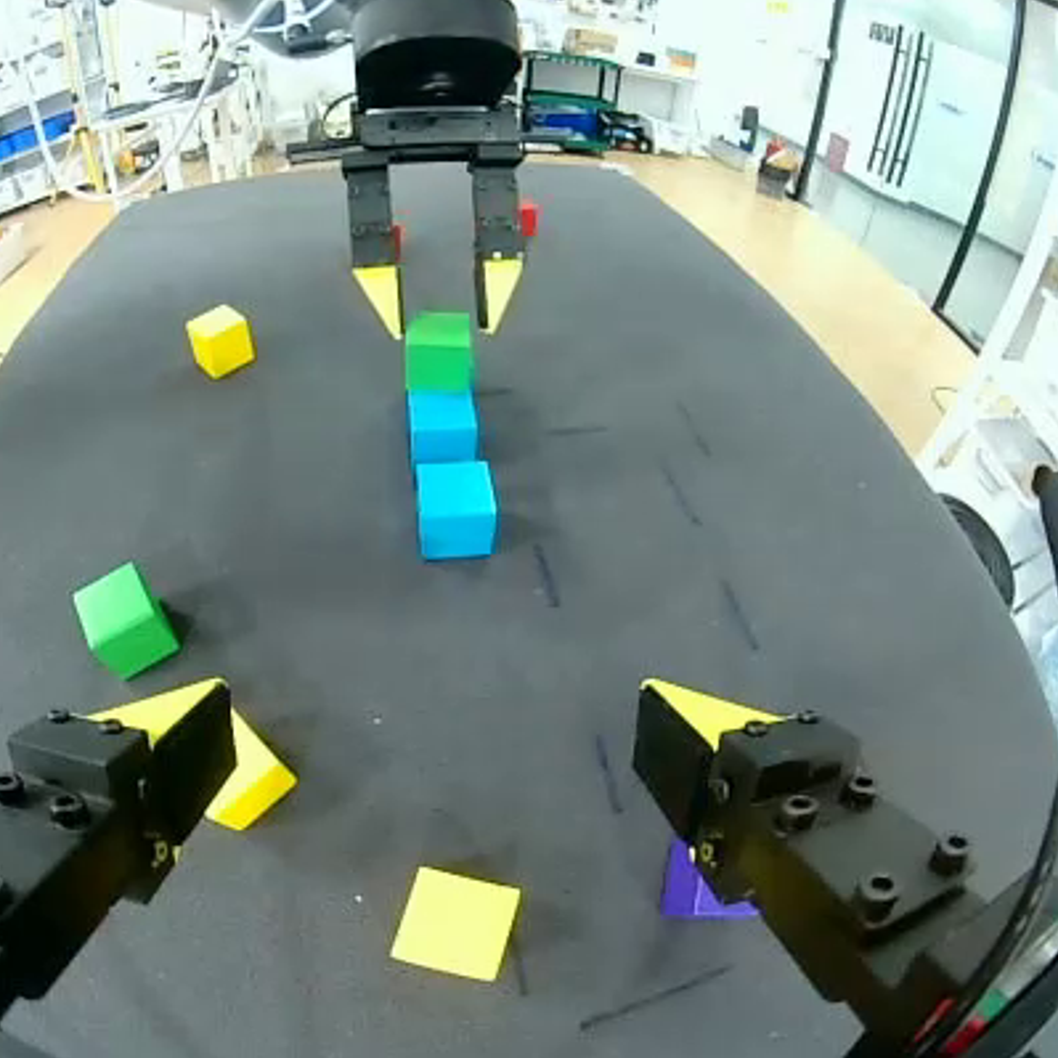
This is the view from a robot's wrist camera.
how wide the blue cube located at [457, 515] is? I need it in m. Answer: 0.030 meters
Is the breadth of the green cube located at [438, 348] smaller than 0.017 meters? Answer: No
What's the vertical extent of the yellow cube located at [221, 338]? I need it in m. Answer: 0.030 meters
